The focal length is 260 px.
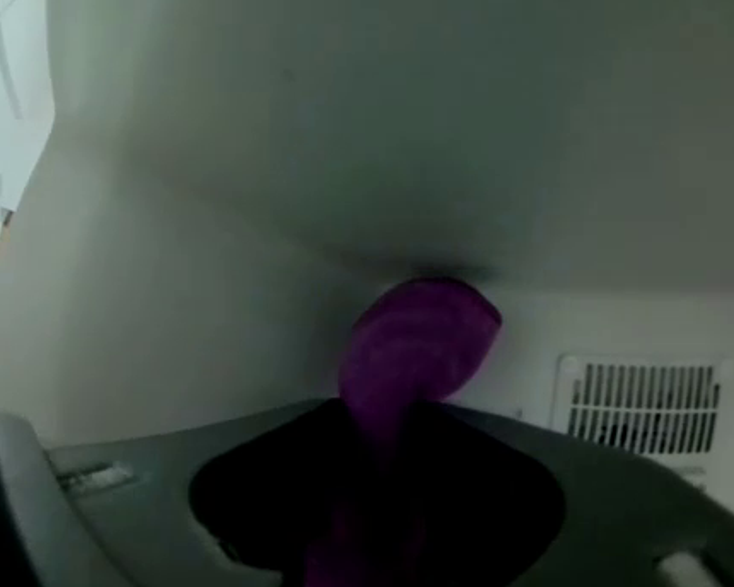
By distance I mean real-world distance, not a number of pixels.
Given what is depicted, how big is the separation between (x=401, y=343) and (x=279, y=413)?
0.05 metres

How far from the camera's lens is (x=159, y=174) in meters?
0.07

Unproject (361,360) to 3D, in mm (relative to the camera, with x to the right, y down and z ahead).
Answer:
(-3, 28, 106)

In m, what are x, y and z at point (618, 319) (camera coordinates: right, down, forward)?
(0.134, 0.018, 0.104)

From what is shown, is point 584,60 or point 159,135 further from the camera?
point 159,135

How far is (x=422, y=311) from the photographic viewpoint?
0.11 m

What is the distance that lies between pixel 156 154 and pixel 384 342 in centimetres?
10.7

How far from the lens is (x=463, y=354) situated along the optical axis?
4.25 inches

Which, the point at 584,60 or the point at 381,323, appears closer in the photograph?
the point at 584,60

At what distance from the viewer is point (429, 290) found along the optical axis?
0.369ft

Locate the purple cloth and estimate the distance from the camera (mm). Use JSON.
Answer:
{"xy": [415, 345], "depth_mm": 105}

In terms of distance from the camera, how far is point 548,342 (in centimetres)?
12.6

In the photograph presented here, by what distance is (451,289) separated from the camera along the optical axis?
113mm

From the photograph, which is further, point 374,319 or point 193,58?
point 374,319

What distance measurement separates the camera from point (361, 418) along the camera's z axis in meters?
0.10

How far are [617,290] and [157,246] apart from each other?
21.1cm

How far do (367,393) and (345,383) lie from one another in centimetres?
1.1

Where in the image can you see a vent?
[646,405]

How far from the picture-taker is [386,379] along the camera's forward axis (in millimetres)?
101
